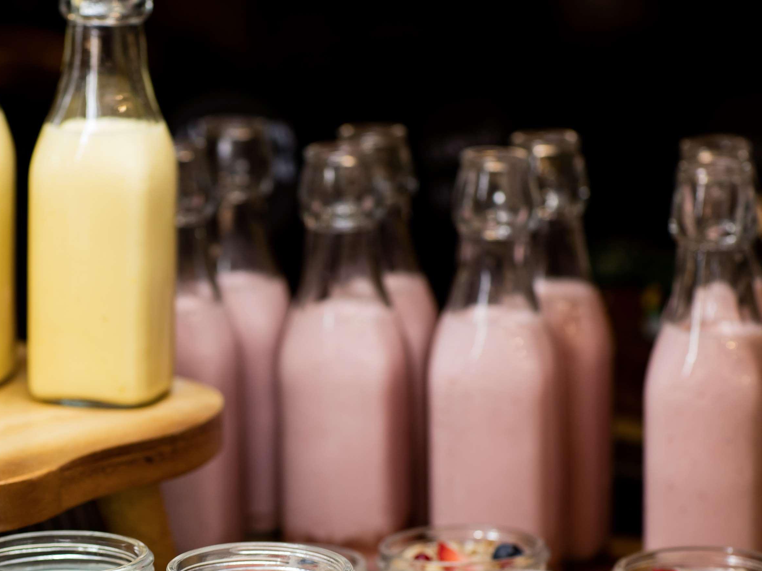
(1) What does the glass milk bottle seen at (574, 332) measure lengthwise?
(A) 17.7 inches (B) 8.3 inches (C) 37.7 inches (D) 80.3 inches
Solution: (B) 8.3 inches
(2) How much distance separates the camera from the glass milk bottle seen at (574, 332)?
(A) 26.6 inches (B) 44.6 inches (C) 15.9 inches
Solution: (B) 44.6 inches
